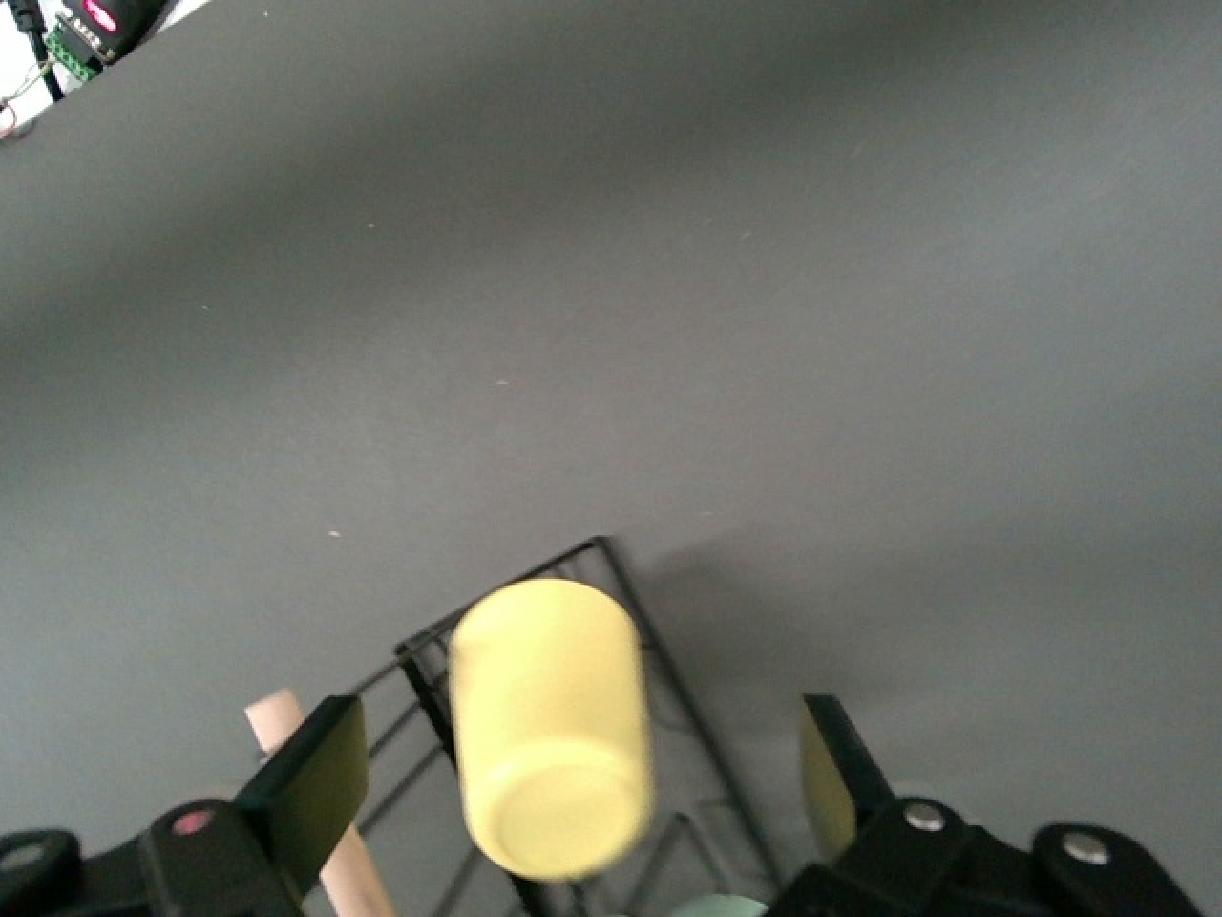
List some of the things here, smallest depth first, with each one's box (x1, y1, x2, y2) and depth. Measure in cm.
wooden stick: [244, 690, 395, 917]; 21.5 cm
yellow cup: [451, 579, 653, 881]; 23.4 cm
black wire rack: [351, 537, 781, 917]; 37.5 cm

